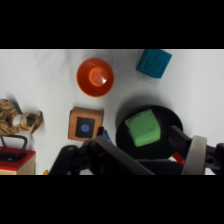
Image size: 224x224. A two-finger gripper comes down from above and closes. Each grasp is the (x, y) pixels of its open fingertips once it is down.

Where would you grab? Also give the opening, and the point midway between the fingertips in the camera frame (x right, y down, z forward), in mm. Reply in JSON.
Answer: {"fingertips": [[93, 56], [99, 97]], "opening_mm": 90, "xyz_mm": [-36, -81, 276]}

